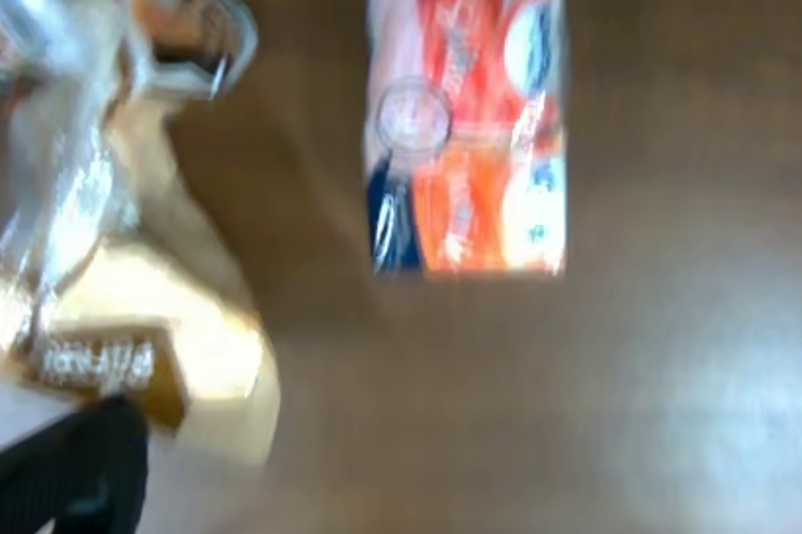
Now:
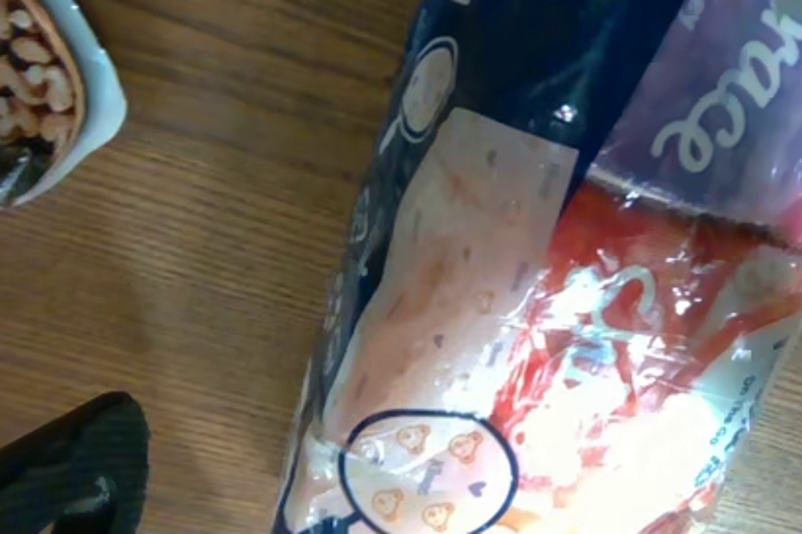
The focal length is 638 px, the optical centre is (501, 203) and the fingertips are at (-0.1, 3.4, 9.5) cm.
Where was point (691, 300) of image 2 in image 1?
[492, 8]
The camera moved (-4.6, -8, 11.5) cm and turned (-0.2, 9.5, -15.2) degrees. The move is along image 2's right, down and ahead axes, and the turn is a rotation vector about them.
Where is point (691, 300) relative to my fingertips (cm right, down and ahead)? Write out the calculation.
Same point in image 1: (492, 8)
Lens distortion: small
Without the rotation = (492, 8) rotated by (0.2, -9.5, 15.2) degrees = (439, -6)
Shift in y = -6 - 300 = -306 px
Pixels from centre = -6 - 203 = -209 px
Depth = (focal length * move down - pixels from centre * move ahead) / shift = (638 * (-8) - (-209) * 11.5) / (-306) = (-5104 - (-2403.5)) / (-306) = -2700.5 / (-306) = 8.8 cm
Right of the camera = (x - centre x) * depth / focal length = (691 - 501) * 8.8 / 638 = 2.6 cm
Down from the camera = (y - centre y) * depth / focal length = (300 - 203) * 8.8 / 638 = 1.3 cm
Offset = (right, down, depth) - fingertips = (2.6, 1.3, 8.8) - (-0.1, 3.4, 9.5) = (2.7, -2.1, -0.7) cm
Would closing now pinch that exact spot? no
